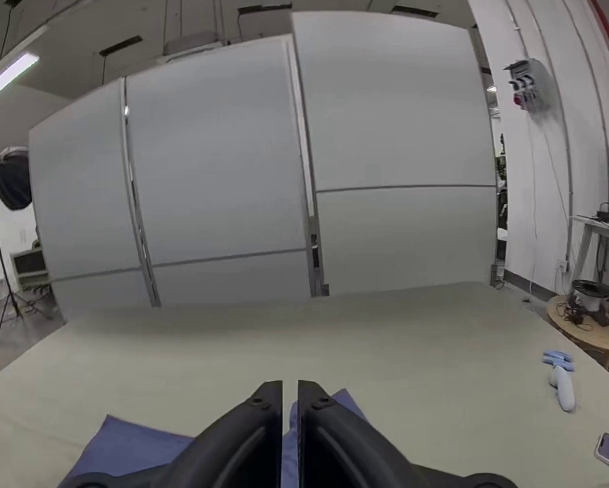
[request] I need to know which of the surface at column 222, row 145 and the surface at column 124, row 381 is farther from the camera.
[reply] The surface at column 222, row 145
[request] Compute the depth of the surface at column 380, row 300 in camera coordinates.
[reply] Approx. 104 cm
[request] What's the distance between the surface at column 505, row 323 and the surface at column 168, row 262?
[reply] Approx. 168 cm
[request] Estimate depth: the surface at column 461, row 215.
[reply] Approx. 150 cm
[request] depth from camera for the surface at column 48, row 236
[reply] Approx. 141 cm
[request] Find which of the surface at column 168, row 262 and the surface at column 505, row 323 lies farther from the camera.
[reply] The surface at column 168, row 262
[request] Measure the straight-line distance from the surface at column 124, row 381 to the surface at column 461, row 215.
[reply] Approx. 182 cm
